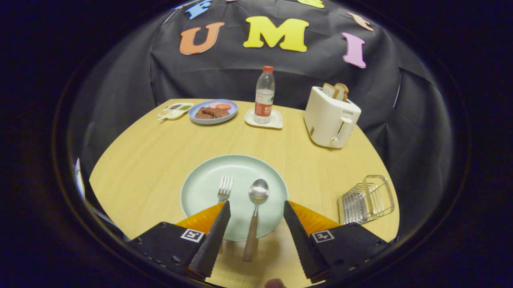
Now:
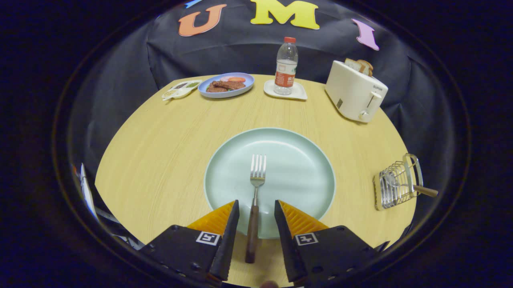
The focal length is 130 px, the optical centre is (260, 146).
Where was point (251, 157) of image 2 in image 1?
[220, 177]
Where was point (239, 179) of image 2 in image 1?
[209, 194]
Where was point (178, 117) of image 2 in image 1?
[169, 138]
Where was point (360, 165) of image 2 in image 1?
[325, 188]
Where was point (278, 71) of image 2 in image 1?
[257, 101]
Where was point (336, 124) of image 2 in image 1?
[307, 151]
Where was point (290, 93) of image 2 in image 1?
[268, 122]
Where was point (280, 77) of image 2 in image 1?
[258, 107]
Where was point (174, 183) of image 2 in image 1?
[160, 191]
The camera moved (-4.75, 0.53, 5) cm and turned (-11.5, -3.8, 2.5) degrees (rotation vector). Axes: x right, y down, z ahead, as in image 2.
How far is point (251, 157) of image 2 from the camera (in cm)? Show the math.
In image 1: (220, 177)
Lens distortion: too large to triangulate
Depth: about 22.0 cm
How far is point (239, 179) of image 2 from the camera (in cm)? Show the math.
In image 1: (209, 194)
Lens distortion: too large to triangulate
Depth: about 19.3 cm
